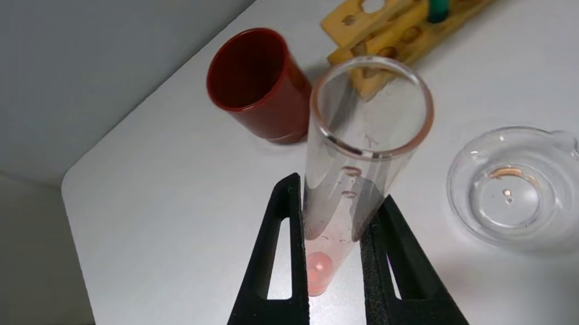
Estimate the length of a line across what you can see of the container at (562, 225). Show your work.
Actual size ≈ 9.9 cm
Edges: (526, 126), (526, 250)
Size in the image = 250 − 126 = 124 px
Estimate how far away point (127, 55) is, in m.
0.449
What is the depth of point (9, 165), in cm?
48.3
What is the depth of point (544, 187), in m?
0.277
